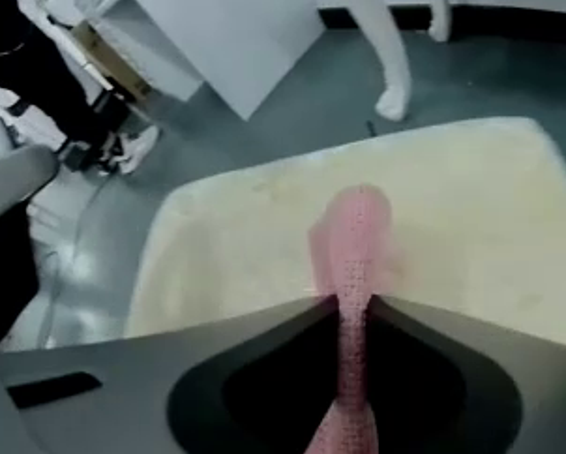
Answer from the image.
Depth estimate for the surface at (291, 316), please. 0.099 m
depth of the surface at (499, 197) 0.113 m
Is the distance from the camera to the surface at (379, 167) greater than the distance to the surface at (460, 113)? Nope
What depth does the camera see the surface at (223, 66) at? 0.890 m
Can you tell how far the surface at (476, 306) is from the camera? 0.107 m
Tell me the distance from the viewpoint to the surface at (208, 15). 0.768 m
The surface at (208, 15) to the surface at (460, 113), how far? 0.837 m
Distance of the surface at (223, 66) relative to the surface at (379, 167)? 0.930 m
